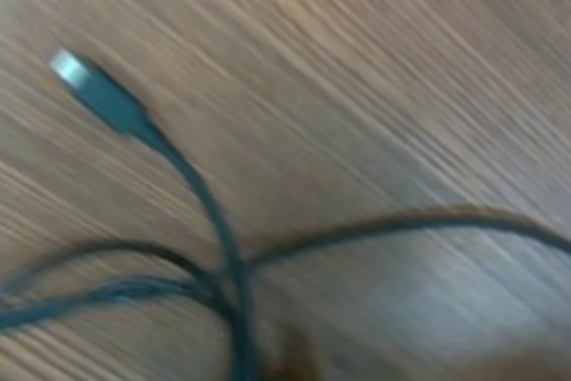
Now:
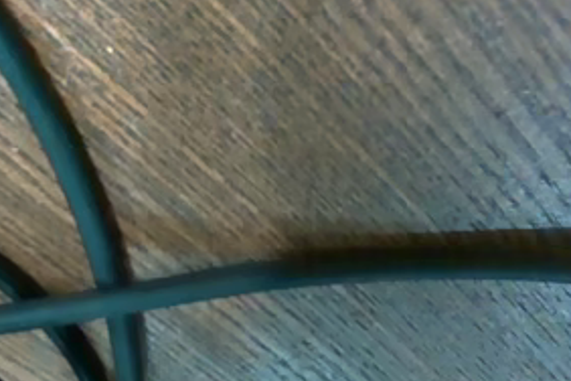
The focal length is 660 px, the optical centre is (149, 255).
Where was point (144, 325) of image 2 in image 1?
[248, 284]
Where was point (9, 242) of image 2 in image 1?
[192, 256]
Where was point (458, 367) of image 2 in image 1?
[370, 279]
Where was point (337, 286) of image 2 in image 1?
[315, 251]
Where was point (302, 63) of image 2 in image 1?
[289, 173]
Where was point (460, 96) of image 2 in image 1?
[342, 174]
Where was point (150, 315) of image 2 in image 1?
[247, 278]
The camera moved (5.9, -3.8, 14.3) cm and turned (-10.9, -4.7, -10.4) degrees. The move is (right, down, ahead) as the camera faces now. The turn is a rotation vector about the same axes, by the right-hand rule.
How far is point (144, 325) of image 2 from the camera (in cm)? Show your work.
Match in image 1: (248, 284)
Lens distortion: small
Without the rotation = (248, 284) rotated by (10.9, 4.7, 10.4) degrees = (309, 181)
Disparity in x = 309 - 144 = 165 px
Pixels from centre = 309 - 149 = 160 px
Depth = (focal length * move right - pixels from centre * move ahead) / disparity = (660 * 5.9 - 160 * 14.3) / 165 = (3894 - 2288) / 165 = 1606 / 165 = 9.7 cm
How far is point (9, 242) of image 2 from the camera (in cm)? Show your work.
Match in image 1: (192, 256)
Lens distortion: small
Without the rotation = (192, 256) rotated by (10.9, 4.7, 10.4) degrees = (259, 142)
Disparity in x = 259 - 9 = 250 px
Pixels from centre = 259 - 149 = 110 px
Depth = (focal length * move right - pixels from centre * move ahead) / disparity = (660 * 5.9 - 110 * 14.3) / 250 = (3894 - 1573) / 250 = 2321 / 250 = 9.3 cm
